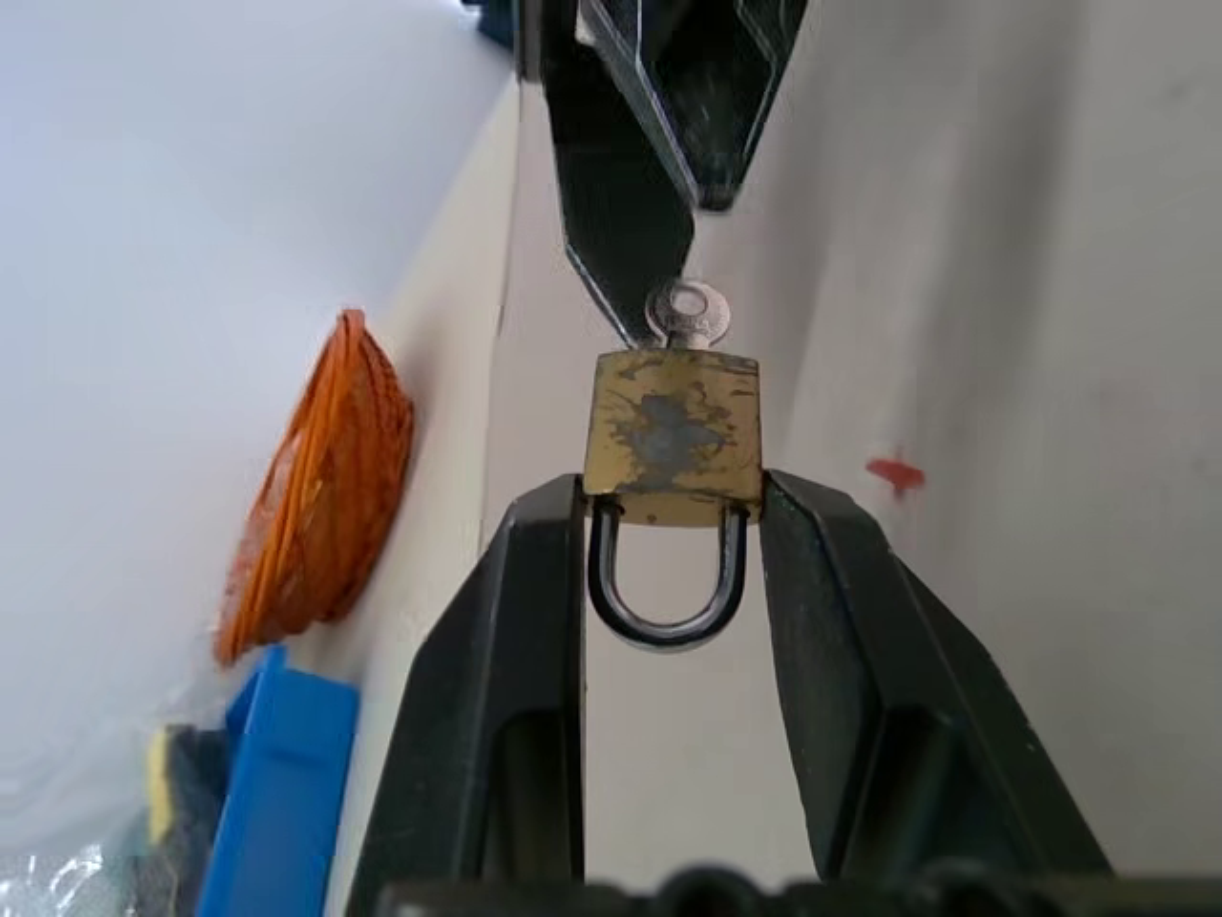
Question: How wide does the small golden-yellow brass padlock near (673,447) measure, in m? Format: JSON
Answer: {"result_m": 0.02}

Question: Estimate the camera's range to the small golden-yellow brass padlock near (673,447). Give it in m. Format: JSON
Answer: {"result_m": 0.09}

